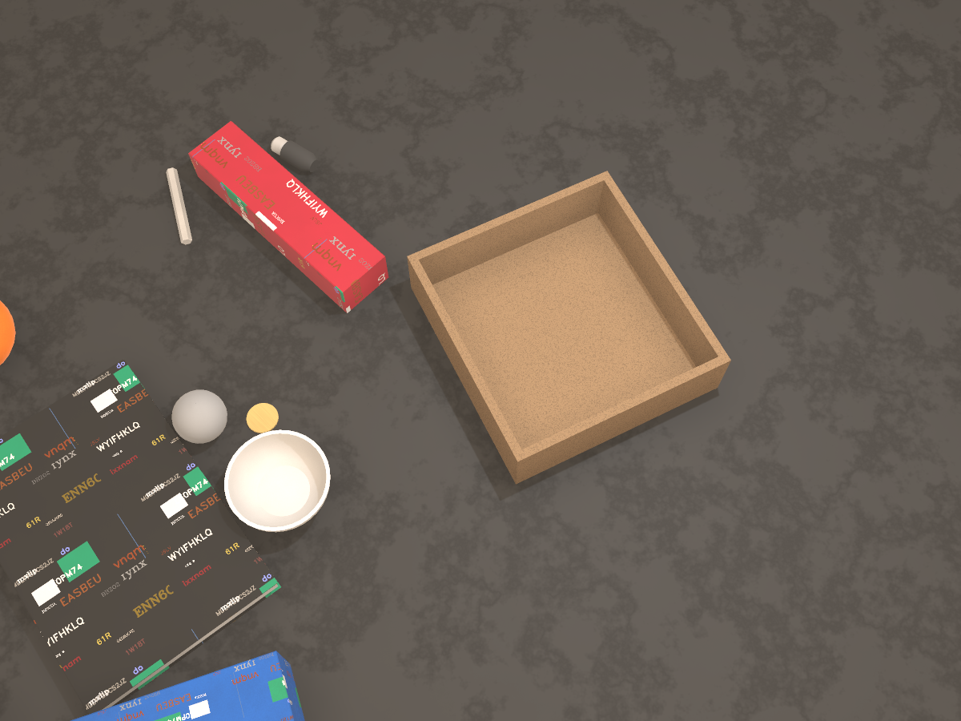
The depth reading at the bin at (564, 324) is 909 mm.
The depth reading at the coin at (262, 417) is 876 mm.
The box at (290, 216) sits 914 mm from the camera.
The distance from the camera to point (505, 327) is 908 mm.
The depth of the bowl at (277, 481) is 851 mm.
